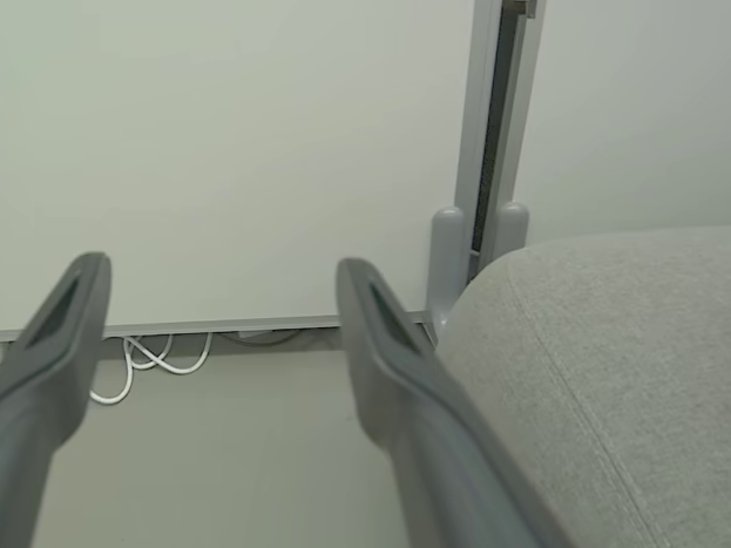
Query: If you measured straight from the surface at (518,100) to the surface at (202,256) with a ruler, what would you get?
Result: Just about 0.438 m.
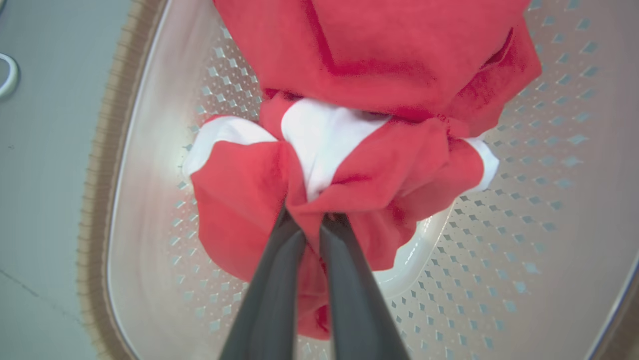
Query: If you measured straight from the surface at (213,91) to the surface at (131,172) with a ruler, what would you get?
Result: Just about 0.077 m.
